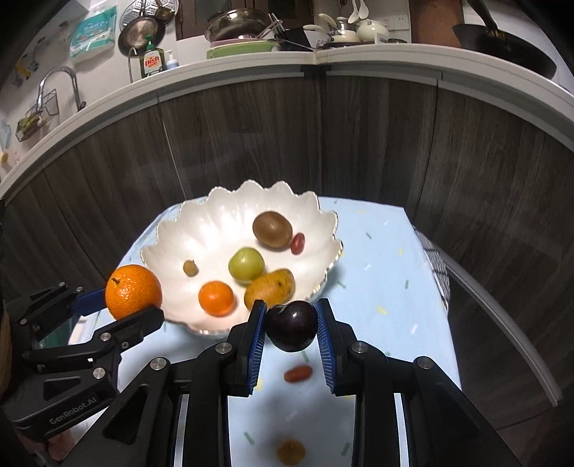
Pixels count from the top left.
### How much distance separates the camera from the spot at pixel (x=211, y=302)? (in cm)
approx. 24.4 cm

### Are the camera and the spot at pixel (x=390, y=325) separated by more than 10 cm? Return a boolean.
true

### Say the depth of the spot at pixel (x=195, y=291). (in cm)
approx. 29.3 cm

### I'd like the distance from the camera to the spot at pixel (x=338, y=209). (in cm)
approx. 42.2 cm

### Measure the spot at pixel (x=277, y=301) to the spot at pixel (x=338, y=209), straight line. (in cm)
approx. 24.9 cm

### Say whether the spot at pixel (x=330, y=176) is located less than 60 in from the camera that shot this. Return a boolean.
true

